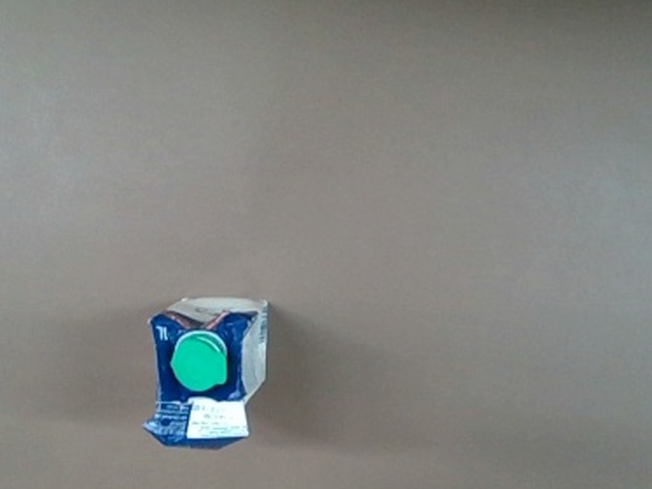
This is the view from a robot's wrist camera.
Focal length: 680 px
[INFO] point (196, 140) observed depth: 22.8 inches
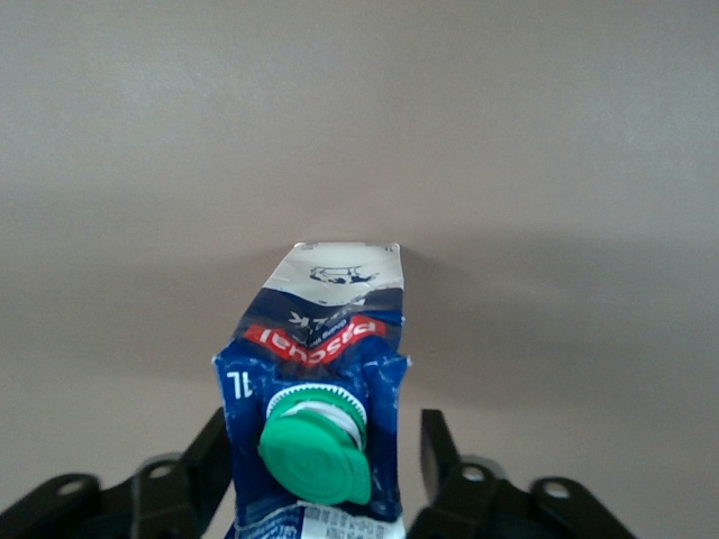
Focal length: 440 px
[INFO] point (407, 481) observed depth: 14.0 inches
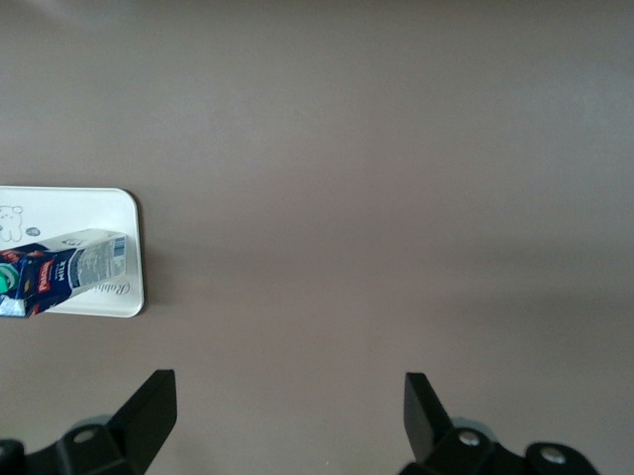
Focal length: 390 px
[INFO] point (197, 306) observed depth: 25.8 inches
